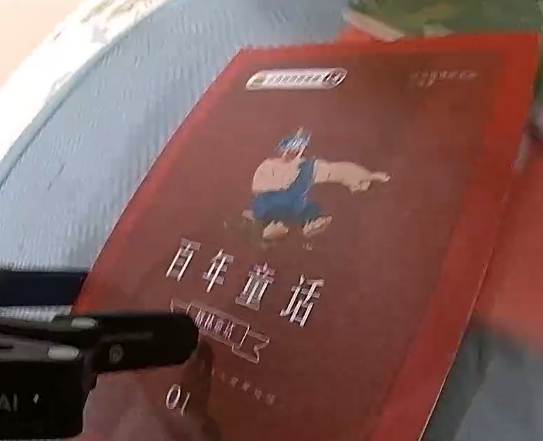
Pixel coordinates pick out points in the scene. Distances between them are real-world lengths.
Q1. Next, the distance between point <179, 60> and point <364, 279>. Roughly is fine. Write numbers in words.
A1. Twenty-two centimetres.

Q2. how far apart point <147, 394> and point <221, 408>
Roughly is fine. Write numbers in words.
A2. Three centimetres.

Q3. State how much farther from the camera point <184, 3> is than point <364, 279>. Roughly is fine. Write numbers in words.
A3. Twenty-four centimetres.

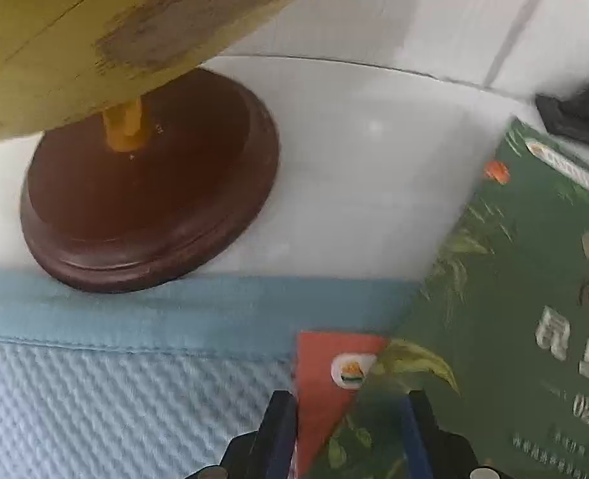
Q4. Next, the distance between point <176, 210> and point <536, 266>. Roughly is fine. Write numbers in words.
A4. Sixteen centimetres.

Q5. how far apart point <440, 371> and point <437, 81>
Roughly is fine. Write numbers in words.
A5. Twenty centimetres.

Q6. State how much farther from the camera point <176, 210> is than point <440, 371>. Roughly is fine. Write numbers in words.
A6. Three centimetres.

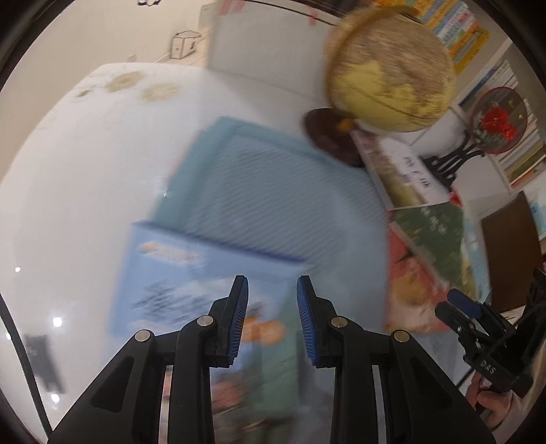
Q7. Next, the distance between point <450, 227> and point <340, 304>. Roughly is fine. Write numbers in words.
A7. Thirty centimetres.

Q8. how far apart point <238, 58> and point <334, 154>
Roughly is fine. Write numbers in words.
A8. Twenty-six centimetres.

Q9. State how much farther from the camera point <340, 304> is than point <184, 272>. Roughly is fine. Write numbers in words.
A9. Three centimetres.

